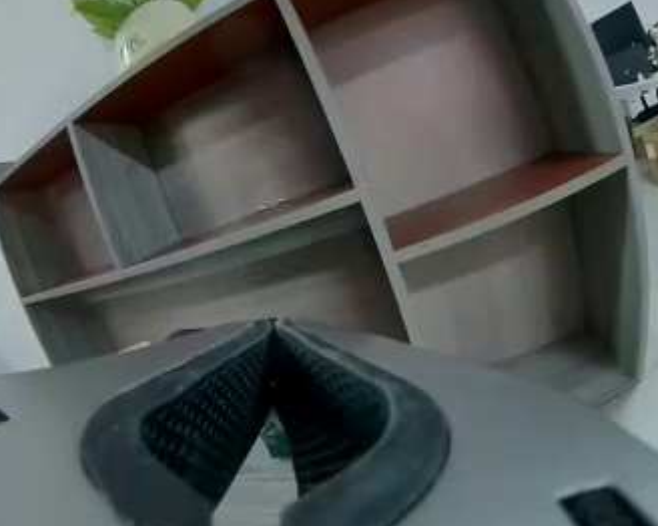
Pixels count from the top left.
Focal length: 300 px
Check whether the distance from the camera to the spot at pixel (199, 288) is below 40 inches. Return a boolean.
true
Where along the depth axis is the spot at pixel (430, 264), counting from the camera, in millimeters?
417 millimeters
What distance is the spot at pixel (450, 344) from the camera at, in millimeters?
457 millimeters
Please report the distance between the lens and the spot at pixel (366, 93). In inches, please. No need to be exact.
14 inches
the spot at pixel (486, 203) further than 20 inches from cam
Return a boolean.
false
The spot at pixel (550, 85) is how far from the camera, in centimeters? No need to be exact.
28 centimeters
